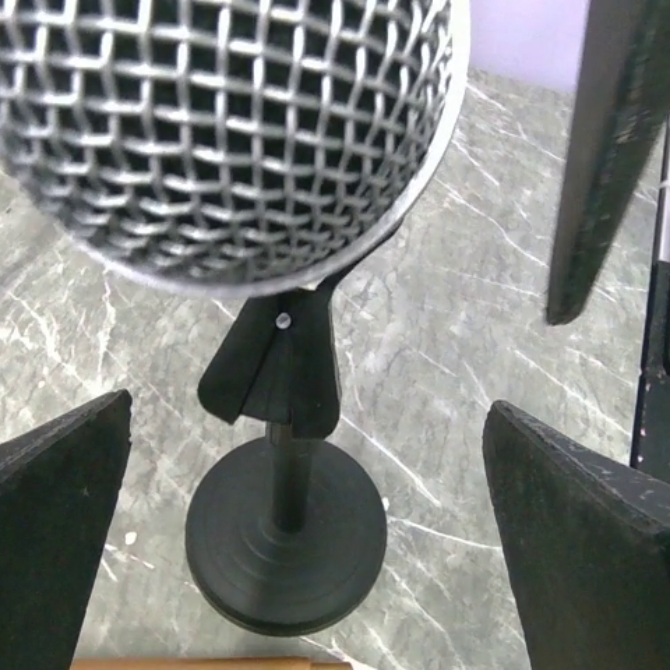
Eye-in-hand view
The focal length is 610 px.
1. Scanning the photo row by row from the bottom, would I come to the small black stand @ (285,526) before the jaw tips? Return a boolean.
true
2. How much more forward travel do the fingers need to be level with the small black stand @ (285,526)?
4.3 cm
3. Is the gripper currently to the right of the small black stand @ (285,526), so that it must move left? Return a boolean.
true
